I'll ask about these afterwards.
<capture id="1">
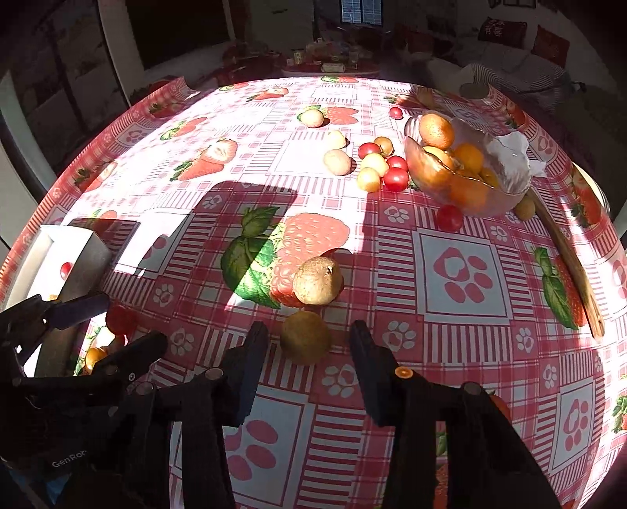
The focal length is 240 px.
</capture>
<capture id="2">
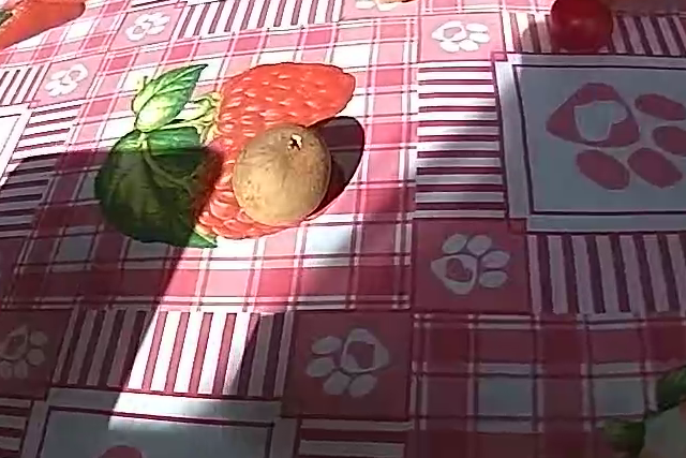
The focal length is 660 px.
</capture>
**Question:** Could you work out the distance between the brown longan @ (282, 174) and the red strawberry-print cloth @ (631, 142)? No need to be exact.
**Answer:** 10 cm

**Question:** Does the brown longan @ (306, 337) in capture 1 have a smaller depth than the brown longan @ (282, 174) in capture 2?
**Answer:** yes

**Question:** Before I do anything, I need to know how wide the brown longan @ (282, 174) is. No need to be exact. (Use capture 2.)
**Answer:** 3 cm

